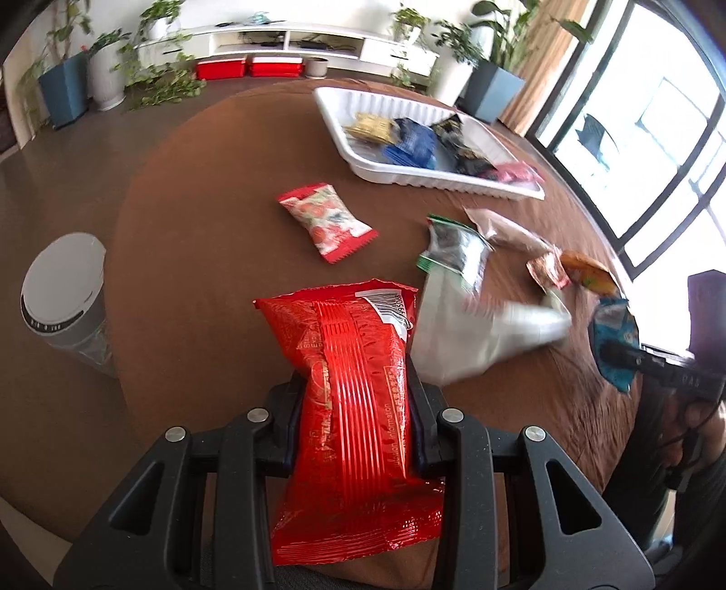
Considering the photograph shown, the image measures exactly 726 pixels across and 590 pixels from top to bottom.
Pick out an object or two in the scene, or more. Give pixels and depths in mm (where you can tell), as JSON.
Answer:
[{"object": "crinkled red foil snack bag", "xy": [354, 409], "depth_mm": 78}, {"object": "large white bag", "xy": [477, 336]}]

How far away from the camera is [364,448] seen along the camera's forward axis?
7.0cm

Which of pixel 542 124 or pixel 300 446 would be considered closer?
pixel 300 446

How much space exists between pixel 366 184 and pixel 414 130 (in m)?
0.114

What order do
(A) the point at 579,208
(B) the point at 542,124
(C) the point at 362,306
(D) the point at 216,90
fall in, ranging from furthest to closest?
(B) the point at 542,124
(D) the point at 216,90
(A) the point at 579,208
(C) the point at 362,306

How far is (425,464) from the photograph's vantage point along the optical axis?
0.208ft

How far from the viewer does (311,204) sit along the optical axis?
0.697 feet

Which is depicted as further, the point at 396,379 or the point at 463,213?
the point at 463,213

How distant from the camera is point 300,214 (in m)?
0.208

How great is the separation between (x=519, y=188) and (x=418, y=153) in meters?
0.146

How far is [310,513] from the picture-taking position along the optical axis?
6.2cm

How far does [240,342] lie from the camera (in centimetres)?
15.4

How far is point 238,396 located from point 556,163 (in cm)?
306.0

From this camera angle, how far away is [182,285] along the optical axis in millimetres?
162

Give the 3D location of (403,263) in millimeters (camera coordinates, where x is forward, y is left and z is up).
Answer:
(214, -38, 21)

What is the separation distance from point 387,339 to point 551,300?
20.9cm

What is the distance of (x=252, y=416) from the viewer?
7.4cm

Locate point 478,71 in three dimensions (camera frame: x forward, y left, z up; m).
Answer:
(1.620, -1.039, 1.826)
